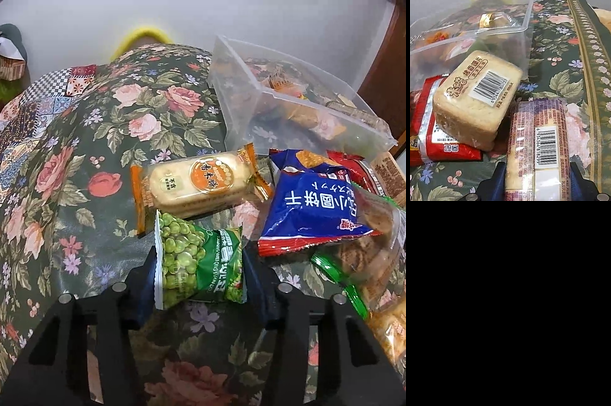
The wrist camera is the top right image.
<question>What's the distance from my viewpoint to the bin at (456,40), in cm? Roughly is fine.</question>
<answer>15 cm</answer>
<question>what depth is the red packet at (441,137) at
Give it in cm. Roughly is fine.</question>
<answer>13 cm</answer>
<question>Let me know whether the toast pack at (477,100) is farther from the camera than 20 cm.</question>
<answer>no</answer>
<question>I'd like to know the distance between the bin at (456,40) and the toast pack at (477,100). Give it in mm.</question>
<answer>81 mm</answer>
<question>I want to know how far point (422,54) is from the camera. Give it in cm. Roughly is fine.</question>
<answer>17 cm</answer>
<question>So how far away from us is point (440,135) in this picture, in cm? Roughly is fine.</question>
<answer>13 cm</answer>
